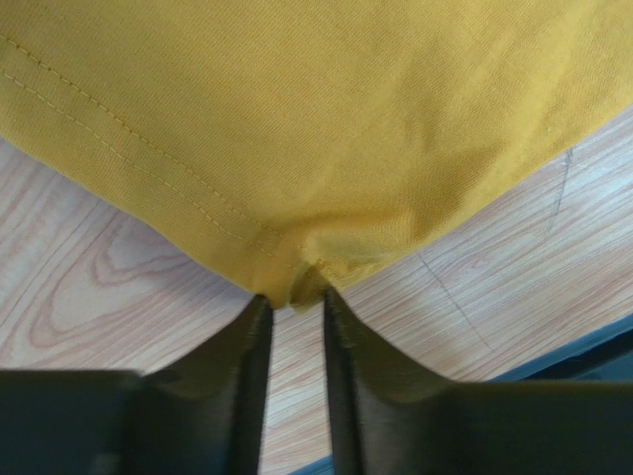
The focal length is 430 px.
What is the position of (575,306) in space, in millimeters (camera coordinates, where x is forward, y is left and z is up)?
(182, -108, -29)

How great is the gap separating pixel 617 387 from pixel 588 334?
0.20 metres

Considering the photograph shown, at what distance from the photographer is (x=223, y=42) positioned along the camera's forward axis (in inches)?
3.77

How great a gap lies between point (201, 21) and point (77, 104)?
0.04 meters

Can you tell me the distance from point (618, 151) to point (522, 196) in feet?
0.10

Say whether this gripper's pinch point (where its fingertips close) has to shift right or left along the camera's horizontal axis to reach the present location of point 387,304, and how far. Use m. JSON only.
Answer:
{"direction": "right", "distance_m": 0.033}

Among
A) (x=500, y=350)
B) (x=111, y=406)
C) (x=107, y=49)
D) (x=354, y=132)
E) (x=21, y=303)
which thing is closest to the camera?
(x=111, y=406)

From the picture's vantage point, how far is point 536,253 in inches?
6.19

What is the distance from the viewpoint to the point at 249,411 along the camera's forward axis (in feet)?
0.32

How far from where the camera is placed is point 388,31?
3.91 inches

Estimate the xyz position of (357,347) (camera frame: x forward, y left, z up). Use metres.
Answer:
(0.092, -0.009, -0.024)

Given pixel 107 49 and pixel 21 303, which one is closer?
pixel 107 49

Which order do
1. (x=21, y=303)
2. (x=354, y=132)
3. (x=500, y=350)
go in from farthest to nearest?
(x=500, y=350)
(x=21, y=303)
(x=354, y=132)

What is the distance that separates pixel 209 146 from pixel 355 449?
0.08m

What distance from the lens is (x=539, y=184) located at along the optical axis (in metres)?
0.14

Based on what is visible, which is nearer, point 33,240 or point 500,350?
point 33,240

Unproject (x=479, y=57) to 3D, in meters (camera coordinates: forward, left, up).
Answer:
(0.105, -0.039, 0.044)

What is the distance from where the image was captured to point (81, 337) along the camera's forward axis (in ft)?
0.50

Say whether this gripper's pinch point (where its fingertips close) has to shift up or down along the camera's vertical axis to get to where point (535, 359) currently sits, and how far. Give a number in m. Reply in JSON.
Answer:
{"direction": "down", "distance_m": 0.038}

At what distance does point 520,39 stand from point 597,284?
115mm

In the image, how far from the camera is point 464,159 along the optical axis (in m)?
0.12

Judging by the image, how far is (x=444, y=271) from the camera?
156 mm

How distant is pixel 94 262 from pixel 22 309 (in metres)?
0.04

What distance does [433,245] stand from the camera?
0.15 m

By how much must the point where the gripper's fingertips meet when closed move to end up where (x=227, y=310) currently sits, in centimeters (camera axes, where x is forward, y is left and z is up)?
(0.5, 2.6, -0.6)

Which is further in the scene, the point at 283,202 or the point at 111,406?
the point at 283,202

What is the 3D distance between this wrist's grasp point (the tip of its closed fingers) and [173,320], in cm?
4.7
